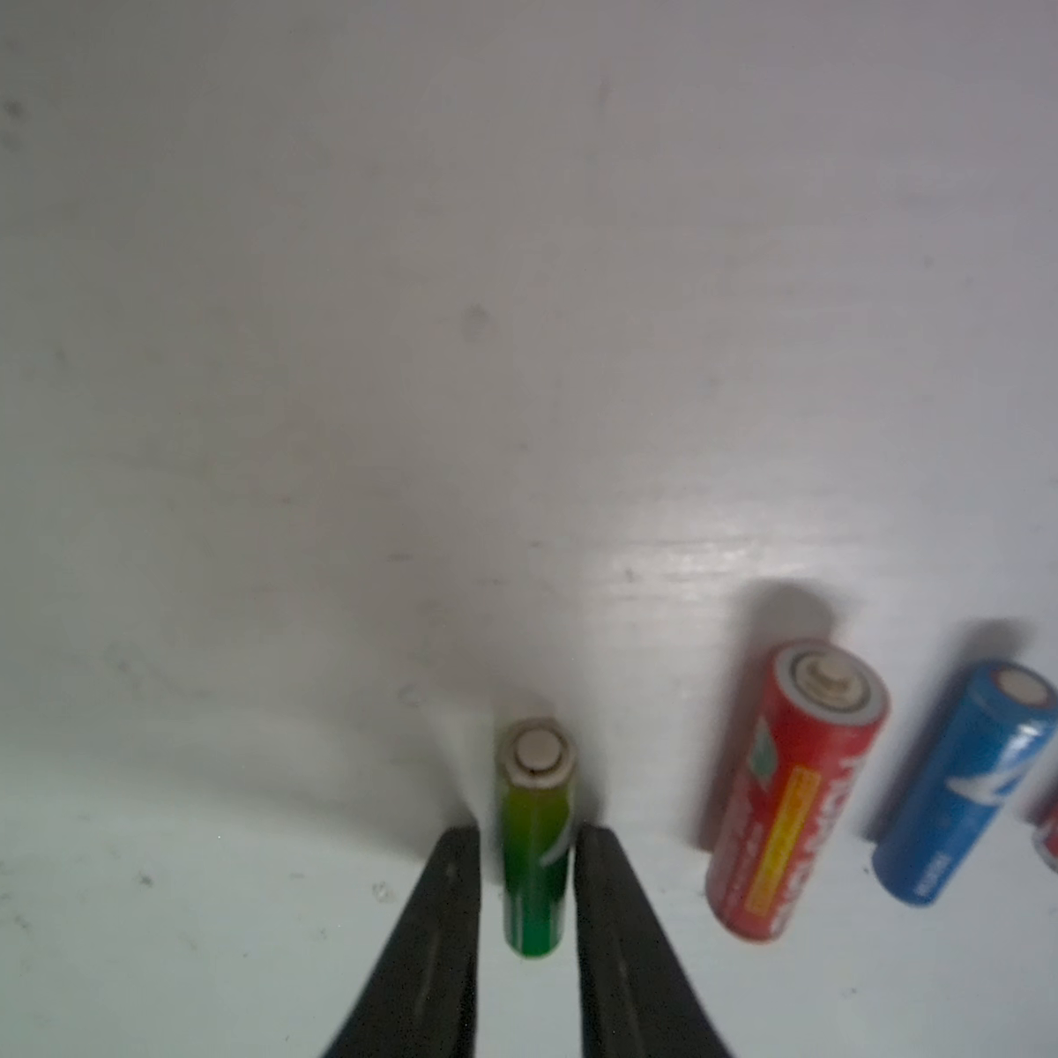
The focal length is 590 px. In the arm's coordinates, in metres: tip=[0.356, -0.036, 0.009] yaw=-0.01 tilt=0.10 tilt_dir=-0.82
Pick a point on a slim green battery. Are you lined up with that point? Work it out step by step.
Slim green battery: at (534, 861)
Going straight down, the gripper lands at: (535, 858)
Error right in the image ~ -0.001 m
Error up in the image ~ 0.010 m
Image right, in the arm's axes = (cos(yaw), sin(yaw)) = (cos(-0.01), sin(-0.01)) = (1.000, -0.010)
Image up, in the arm's axes = (-sin(yaw), cos(yaw)) = (0.010, 1.000)
Move = error right * image right + error up * image up = -0.001 * (1.000, -0.010) + 0.010 * (0.010, 1.000) = (-0.001, 0.010) m
Target = tip + move = (0.356, -0.036) + (-0.001, 0.010) = (0.355, -0.026) m
Distance to move = sqrt((-0.001)**2 + 0.010**2) = 0.010 m
Lined up (within 0.02 m)? 0.010 < 0.02, so yes
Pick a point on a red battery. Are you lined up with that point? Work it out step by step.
Red battery: at (794, 786)
Going straight down, the gripper lands at: (535, 858)
Error right in the image ~ 0.032 m
Error up in the image ~ 0.028 m
Image right, in the arm's axes = (cos(yaw), sin(yaw)) = (cos(-0.01), sin(-0.01)) = (1.000, -0.010)
Image up, in the arm's axes = (-sin(yaw), cos(yaw)) = (0.010, 1.000)
Move = error right * image right + error up * image up = 0.032 * (1.000, -0.010) + 0.028 * (0.010, 1.000) = (0.032, 0.028) m
Target = tip + move = (0.356, -0.036) + (0.032, 0.028) = (0.388, -0.008) m
Distance to move = sqrt(0.032**2 + 0.028**2) = 0.043 m
Lined up (within 0.02 m)? 0.043 >= 0.02, so no
